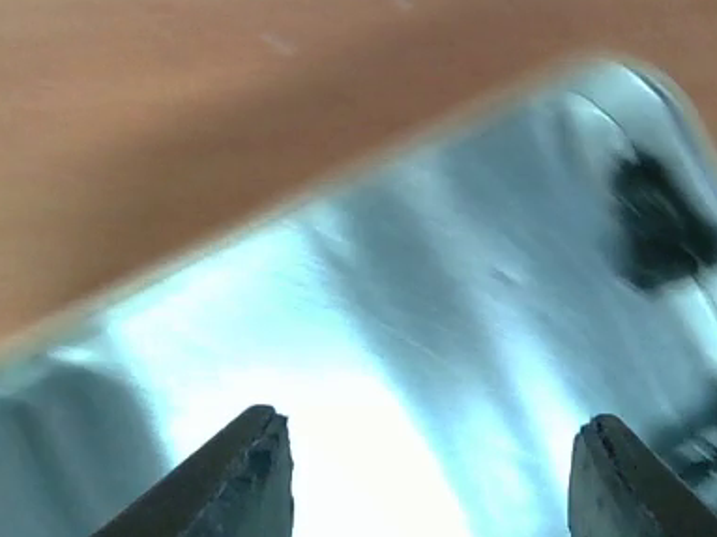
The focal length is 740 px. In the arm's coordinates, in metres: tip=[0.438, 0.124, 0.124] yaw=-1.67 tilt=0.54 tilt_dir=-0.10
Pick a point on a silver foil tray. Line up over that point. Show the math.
Silver foil tray: pixel (435, 313)
Spot straight below the gripper: (441, 331)
Error right in the image ≈ -0.001 m
Error up in the image ≈ 0.005 m
Image right, in the arm's axes = (cos(yaw), sin(yaw)) = (cos(-1.67), sin(-1.67)) = (-0.099, -0.995)
Image up, in the arm's axes = (-sin(yaw), cos(yaw)) = (0.995, -0.099)
Move = error right × image right + error up × image up = -0.001 × (-0.099, -0.995) + 0.005 × (0.995, -0.099) = (0.005, 0.001) m
New position = tip + move = (0.438, 0.124) + (0.005, 0.001) = (0.443, 0.125) m
Distance to move = √(0.005² + 0.001²) = 0.005 m
Lined up already (within 0.02 m)? 0.005 < 0.02, so yes
